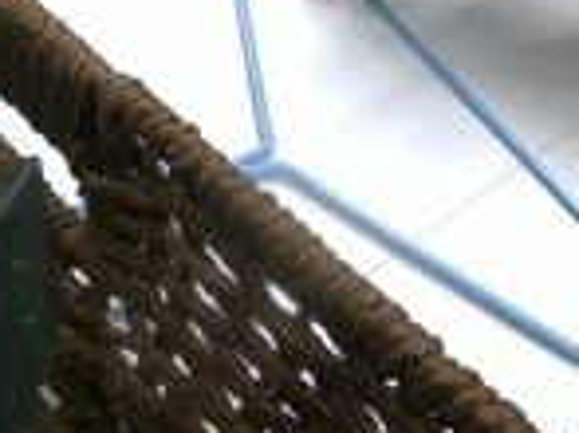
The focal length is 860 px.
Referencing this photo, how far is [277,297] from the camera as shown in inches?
6.12

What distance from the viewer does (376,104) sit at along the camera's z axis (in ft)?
1.181

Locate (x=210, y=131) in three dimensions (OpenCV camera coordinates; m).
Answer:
(-0.030, -0.032, 0.330)

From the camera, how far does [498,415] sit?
0.124m

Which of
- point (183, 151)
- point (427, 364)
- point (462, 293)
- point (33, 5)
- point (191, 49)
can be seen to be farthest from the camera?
point (191, 49)

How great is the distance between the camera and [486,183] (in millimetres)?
340

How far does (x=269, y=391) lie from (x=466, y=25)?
29.1 centimetres

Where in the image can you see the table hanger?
(391, 214)

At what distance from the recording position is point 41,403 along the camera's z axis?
0.775 feet

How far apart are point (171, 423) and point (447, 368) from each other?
8.2 cm

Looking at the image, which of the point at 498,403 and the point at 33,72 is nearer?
the point at 498,403

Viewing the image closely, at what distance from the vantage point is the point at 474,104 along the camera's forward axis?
1.217 feet

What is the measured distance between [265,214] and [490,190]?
0.207 meters

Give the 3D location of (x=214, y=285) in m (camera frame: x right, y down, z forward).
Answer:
(-0.015, 0.014, 0.166)

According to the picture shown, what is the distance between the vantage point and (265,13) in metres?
0.389

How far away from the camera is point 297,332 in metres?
0.153

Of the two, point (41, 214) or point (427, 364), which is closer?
point (41, 214)

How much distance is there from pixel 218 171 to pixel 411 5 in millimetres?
285
